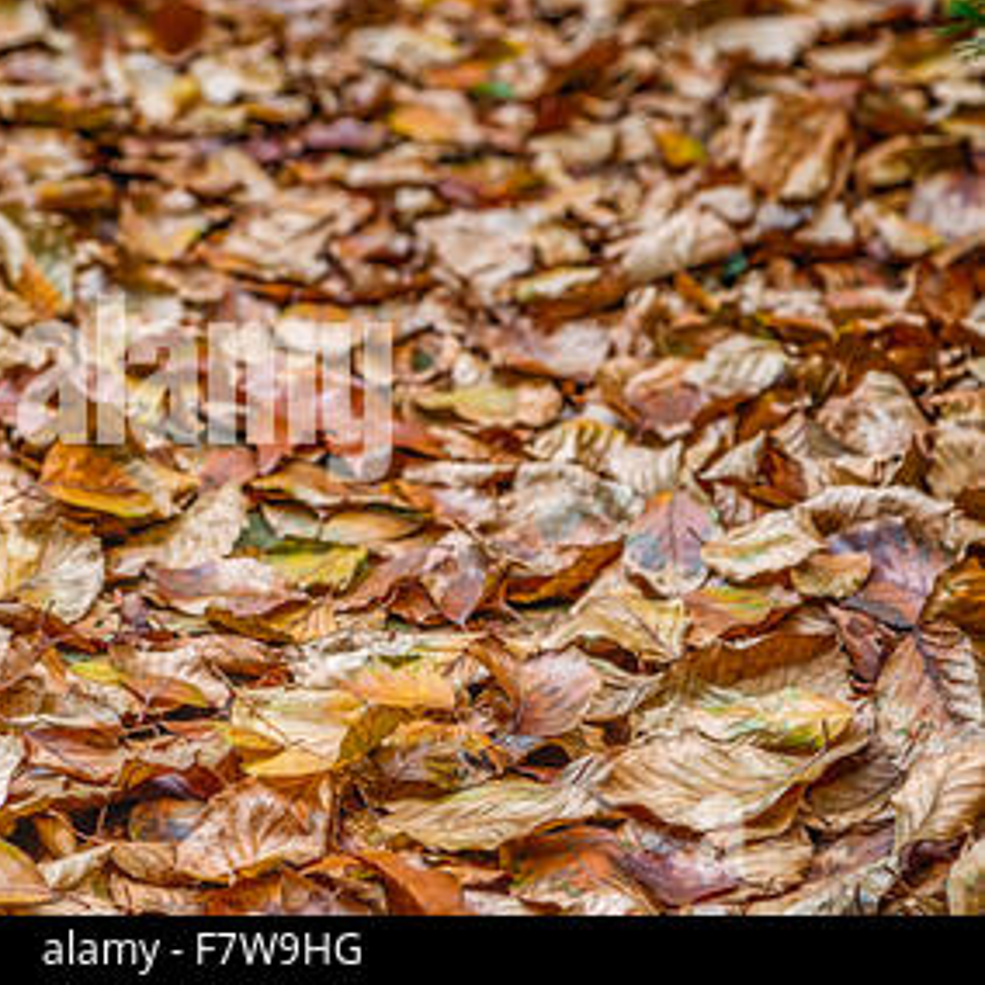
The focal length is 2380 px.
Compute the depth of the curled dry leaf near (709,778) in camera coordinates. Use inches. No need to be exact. 40 inches.
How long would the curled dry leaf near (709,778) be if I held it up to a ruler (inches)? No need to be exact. It measures roughly 4 inches.
